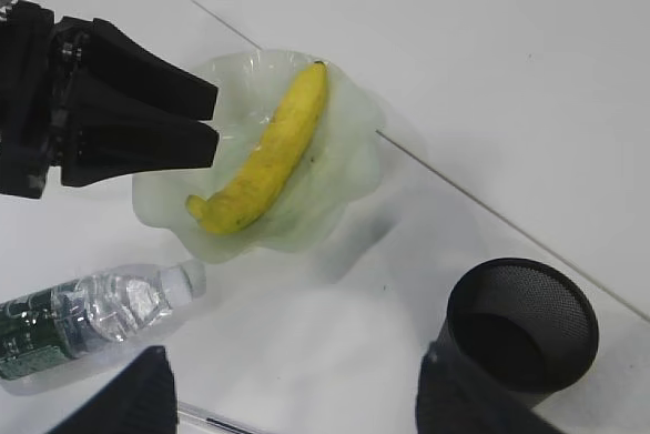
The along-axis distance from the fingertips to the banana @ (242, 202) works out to 12.9in.
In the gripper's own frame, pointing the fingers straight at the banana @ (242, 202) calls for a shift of 1.4in to the left and 3.2in down.
